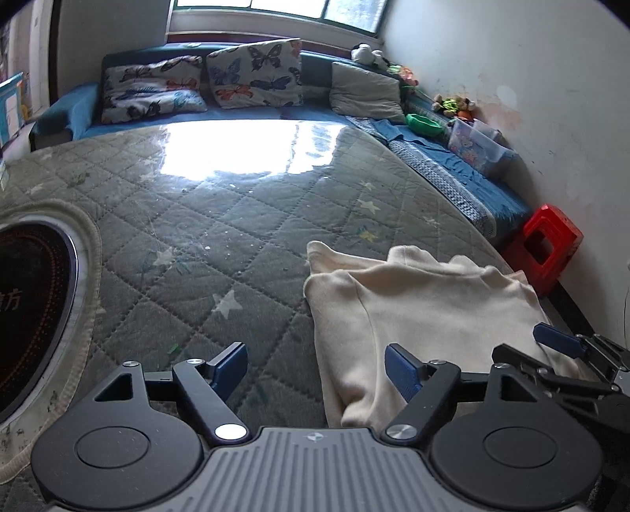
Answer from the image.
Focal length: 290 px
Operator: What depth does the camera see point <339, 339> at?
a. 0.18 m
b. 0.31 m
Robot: a.
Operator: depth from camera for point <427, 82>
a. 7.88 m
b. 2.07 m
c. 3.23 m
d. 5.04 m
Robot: b.
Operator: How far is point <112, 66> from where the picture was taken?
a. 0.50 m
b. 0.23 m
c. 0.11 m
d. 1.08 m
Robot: d.
